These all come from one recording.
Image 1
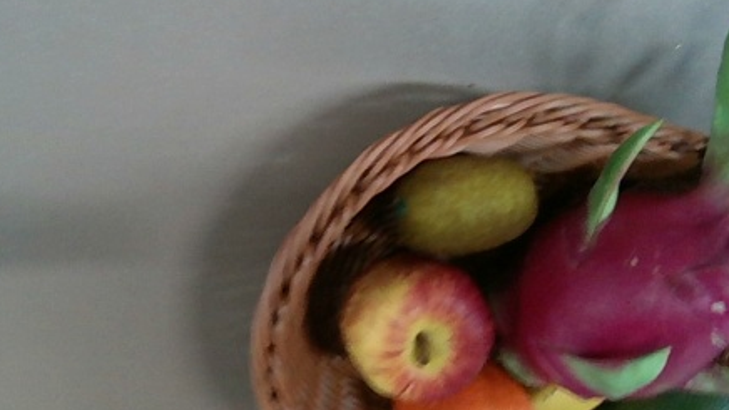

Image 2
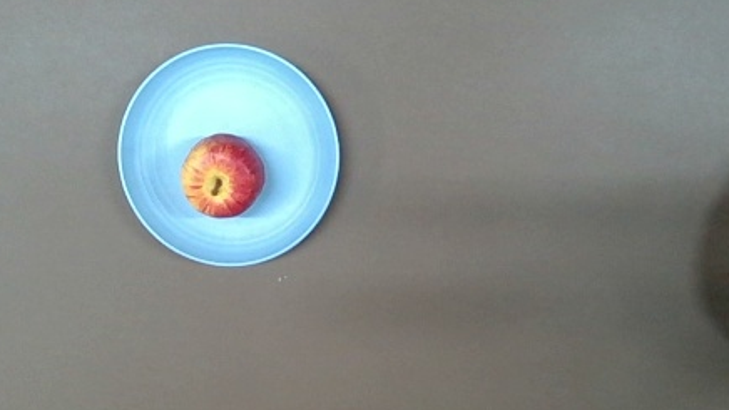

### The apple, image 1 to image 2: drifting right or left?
left

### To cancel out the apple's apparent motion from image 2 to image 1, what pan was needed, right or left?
right

